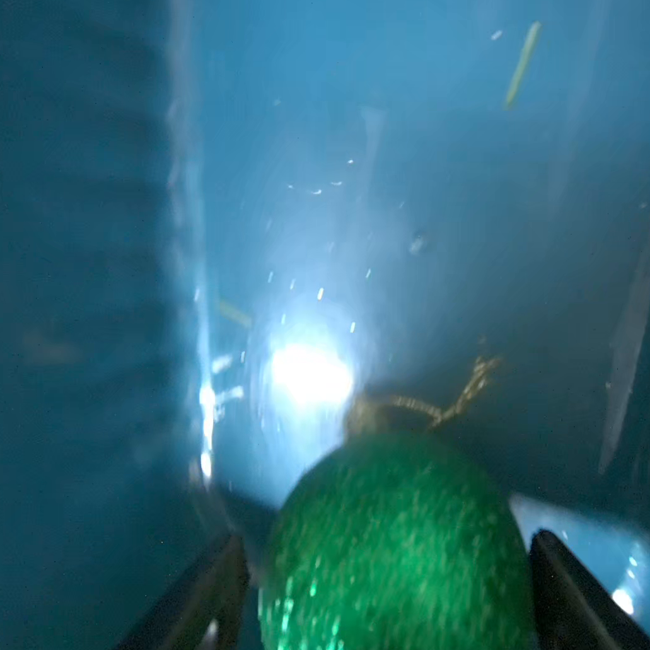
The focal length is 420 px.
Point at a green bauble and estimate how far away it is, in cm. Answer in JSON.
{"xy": [398, 569], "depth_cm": 7.6}
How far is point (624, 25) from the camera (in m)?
0.086
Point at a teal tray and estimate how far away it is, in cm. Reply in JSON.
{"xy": [11, 266], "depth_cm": 8.6}
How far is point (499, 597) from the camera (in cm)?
7.7
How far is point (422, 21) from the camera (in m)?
0.095
